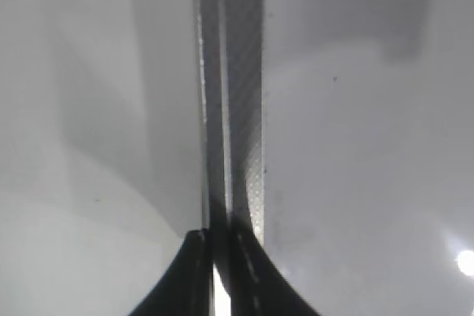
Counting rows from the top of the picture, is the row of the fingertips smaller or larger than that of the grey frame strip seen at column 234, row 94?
larger
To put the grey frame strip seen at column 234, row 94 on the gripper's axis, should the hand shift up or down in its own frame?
up
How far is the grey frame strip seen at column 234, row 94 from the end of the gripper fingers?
approximately 53 mm
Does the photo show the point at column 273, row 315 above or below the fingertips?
below
